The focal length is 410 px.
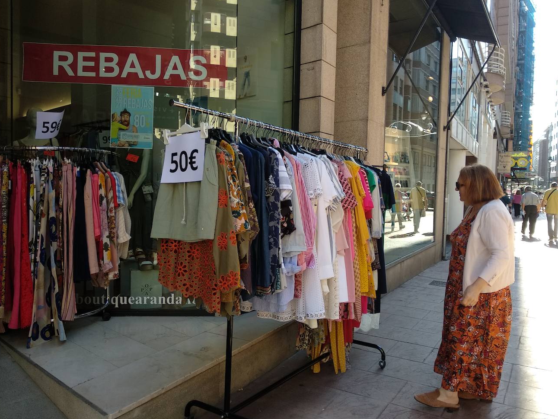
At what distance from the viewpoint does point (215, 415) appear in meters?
3.08

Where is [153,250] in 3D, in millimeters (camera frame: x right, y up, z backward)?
(-1364, -440, -4421)

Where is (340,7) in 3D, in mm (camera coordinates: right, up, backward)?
(870, 2866, -5727)

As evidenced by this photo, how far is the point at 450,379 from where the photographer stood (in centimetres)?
314

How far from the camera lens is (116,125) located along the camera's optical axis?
4.32 metres

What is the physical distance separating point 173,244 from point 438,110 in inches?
328

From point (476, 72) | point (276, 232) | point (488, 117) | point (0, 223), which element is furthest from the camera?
point (488, 117)

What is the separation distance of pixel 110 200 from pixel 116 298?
1.16 metres

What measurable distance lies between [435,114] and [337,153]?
5373 mm

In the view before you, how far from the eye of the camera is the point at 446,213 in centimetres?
1020

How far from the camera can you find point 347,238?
3412mm

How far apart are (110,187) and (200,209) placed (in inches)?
72.8

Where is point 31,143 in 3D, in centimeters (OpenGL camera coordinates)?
(-255, 68, -422)

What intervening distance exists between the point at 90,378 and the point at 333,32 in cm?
459

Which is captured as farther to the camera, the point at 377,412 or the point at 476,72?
the point at 476,72

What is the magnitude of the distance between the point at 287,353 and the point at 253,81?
10.4 ft

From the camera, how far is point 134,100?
4.35 m

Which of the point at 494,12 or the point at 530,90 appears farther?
the point at 530,90

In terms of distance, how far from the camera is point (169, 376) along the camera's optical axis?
9.62ft

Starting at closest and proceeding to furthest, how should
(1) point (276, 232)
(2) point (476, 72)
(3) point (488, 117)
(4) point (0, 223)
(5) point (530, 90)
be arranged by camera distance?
(1) point (276, 232) < (4) point (0, 223) < (2) point (476, 72) < (3) point (488, 117) < (5) point (530, 90)

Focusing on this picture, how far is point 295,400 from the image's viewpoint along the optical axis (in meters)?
3.30

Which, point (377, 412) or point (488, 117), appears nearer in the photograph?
point (377, 412)

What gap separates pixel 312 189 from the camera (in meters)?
3.05
